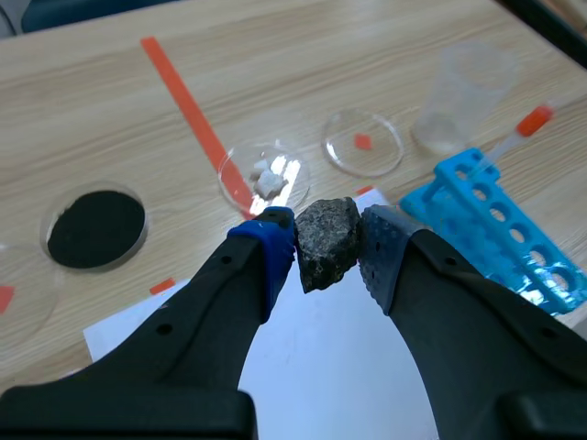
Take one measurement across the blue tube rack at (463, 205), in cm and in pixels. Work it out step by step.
True size ≈ 14.4 cm
Edge pixels: (435, 173), (569, 311)
Size in the image = √((569 - 435)² + (311 - 173)²) = 192 px
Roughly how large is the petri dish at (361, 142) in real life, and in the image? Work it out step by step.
True size ≈ 9.3 cm
Edge pixels: (324, 130), (402, 157)
Size in the image = √((402 - 324)² + (157 - 130)²) = 83 px
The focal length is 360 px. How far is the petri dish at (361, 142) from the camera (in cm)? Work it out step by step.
Depth = focal length × true size / size in the image = 360 × 9.3 / 83 = 40.3 cm
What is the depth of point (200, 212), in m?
0.346
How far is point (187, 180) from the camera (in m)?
0.363
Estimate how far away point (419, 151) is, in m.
0.416
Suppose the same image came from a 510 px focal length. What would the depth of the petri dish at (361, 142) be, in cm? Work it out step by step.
Depth = focal length × true size / size in the image = 510 × 9.3 / 83 = 57.1 cm
